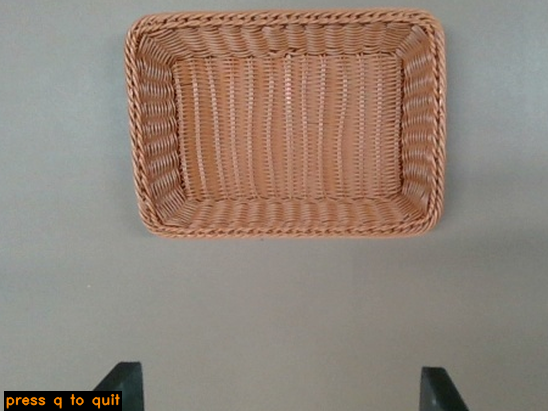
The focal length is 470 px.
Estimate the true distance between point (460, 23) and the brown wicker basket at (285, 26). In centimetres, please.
approx. 21.0 cm
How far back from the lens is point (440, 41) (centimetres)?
approx. 48.6 cm
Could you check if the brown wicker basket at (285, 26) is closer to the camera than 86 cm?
yes
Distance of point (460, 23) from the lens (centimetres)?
approx. 54.1 cm
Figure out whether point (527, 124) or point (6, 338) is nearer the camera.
point (527, 124)
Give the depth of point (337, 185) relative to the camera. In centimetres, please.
approx. 58.1 cm
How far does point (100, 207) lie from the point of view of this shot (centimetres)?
approx. 61.7 cm
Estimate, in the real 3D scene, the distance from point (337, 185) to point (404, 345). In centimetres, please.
approx. 23.3 cm
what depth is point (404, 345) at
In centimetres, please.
approx. 60.9 cm
